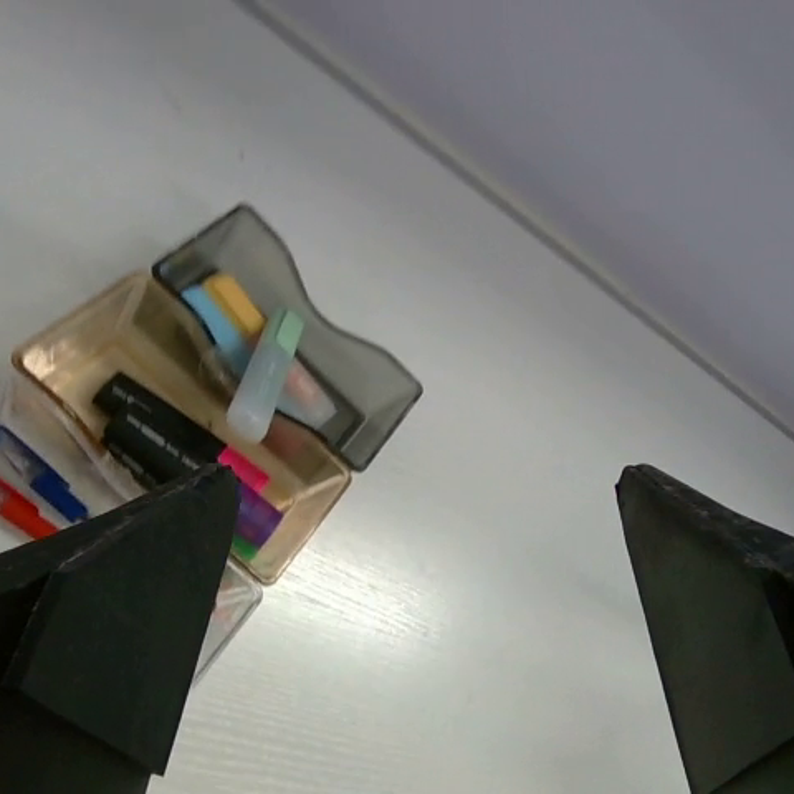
which closer to hand, the red pen or the green highlighter: The green highlighter
